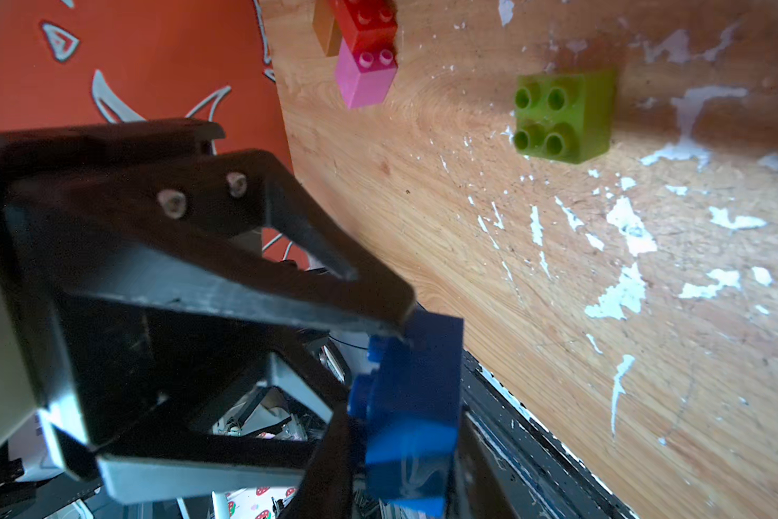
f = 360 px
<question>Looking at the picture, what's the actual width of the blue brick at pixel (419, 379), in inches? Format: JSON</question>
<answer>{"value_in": 1.1}</answer>
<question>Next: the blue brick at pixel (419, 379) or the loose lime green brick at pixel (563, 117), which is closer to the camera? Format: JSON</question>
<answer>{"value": "blue brick"}</answer>
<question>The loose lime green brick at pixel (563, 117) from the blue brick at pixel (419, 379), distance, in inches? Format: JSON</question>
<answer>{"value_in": 4.2}</answer>
